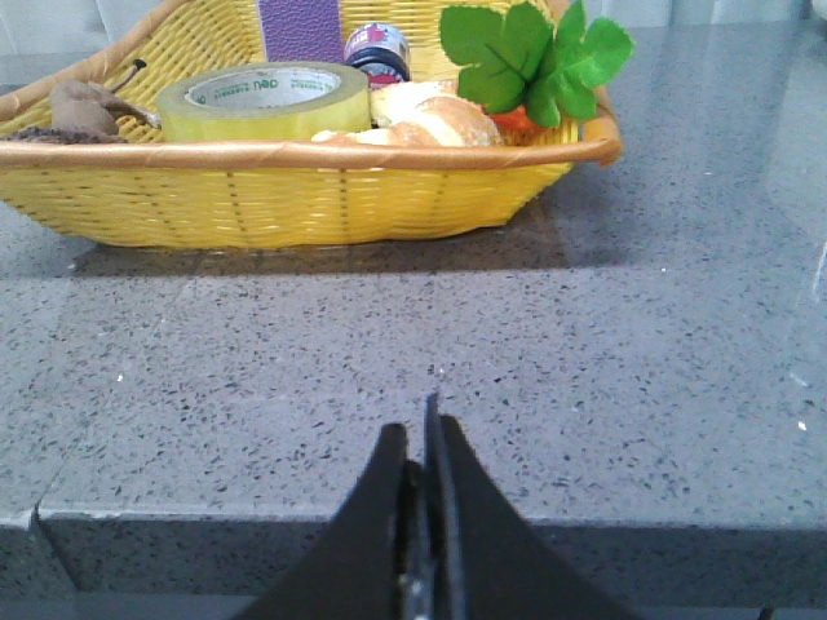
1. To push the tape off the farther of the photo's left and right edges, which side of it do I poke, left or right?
left
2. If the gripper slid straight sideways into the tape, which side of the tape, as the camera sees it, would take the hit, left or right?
right
